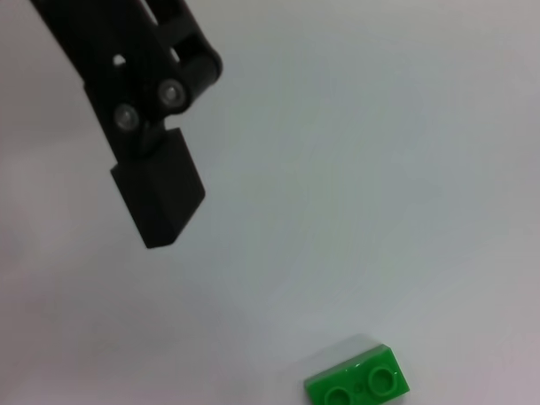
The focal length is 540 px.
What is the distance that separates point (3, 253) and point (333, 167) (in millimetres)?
121

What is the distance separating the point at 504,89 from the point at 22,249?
18.4 centimetres

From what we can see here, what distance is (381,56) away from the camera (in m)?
0.204

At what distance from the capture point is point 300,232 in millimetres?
195

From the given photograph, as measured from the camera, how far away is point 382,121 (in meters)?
0.201

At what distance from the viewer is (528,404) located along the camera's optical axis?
18.9 cm

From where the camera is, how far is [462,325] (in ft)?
0.630

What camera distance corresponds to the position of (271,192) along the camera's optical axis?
196 millimetres

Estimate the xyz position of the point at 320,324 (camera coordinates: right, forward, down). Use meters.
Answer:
(0.018, 0.191, 0.043)

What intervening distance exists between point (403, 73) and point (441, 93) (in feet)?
0.052

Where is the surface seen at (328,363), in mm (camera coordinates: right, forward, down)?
(20, 189, 56)

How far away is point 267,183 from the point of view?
19.6 cm

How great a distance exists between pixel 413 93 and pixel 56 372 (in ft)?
0.530

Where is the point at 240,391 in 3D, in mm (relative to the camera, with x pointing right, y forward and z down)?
(-10, 187, 65)

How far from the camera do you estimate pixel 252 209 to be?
19.5cm

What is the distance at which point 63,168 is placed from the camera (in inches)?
7.65

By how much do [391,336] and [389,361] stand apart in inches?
0.47

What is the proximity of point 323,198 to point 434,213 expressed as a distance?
0.041m
